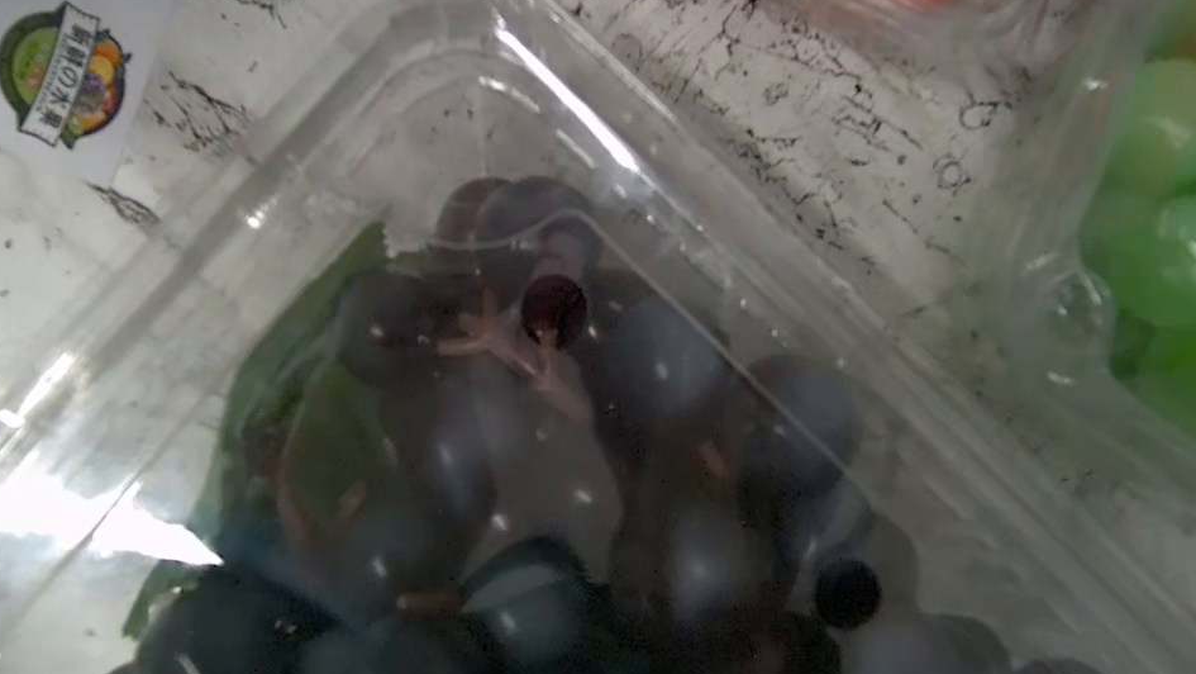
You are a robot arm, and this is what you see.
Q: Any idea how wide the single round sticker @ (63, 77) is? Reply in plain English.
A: To grasp the single round sticker @ (63, 77), the gripper must open about 2.3 cm.
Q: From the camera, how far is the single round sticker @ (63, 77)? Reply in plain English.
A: The estimated depth of the single round sticker @ (63, 77) from the camera is 16.3 cm.
